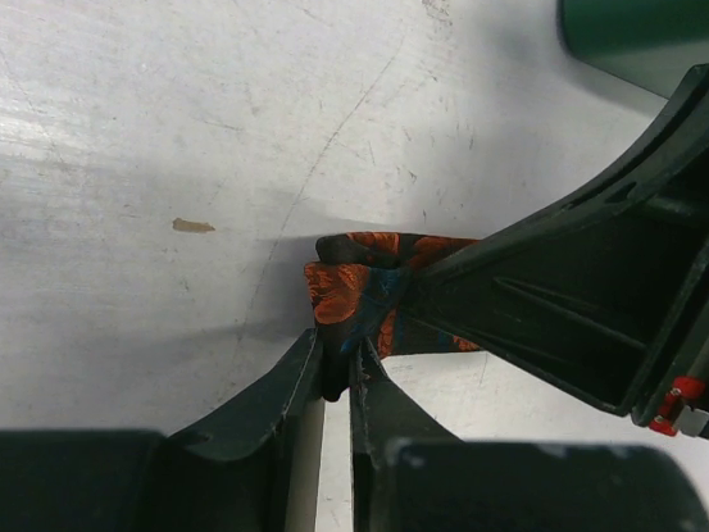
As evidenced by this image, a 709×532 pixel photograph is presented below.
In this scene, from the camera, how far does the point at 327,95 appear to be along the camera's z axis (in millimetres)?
172

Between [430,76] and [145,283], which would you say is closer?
[145,283]

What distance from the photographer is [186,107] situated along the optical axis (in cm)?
14.3

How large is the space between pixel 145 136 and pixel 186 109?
0.56 inches

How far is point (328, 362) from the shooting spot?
11.4 centimetres

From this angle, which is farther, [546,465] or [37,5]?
[37,5]

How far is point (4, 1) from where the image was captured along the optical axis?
0.377 ft

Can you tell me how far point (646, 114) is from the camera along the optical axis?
32.2cm

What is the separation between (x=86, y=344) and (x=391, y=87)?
134mm

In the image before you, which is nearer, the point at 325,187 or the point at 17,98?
the point at 17,98

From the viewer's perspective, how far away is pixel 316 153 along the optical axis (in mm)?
171

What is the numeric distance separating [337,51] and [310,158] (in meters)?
0.037

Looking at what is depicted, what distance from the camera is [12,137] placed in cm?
11.8

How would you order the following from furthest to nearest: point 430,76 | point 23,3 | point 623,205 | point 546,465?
1. point 430,76
2. point 623,205
3. point 23,3
4. point 546,465

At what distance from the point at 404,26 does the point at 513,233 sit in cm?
8.9

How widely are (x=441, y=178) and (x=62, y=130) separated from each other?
13.8 centimetres

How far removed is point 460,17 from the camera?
8.17 inches

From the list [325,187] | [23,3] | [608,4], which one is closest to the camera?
[23,3]

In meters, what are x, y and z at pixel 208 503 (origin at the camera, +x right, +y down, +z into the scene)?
(-0.011, 0.018, 0.037)

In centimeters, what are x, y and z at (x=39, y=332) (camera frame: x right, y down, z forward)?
(-7.9, 1.7, 12.5)

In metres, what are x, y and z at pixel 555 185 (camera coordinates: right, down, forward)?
(0.105, -0.042, 0.265)

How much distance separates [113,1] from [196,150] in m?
0.041

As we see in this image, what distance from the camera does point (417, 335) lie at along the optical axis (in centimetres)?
19.6
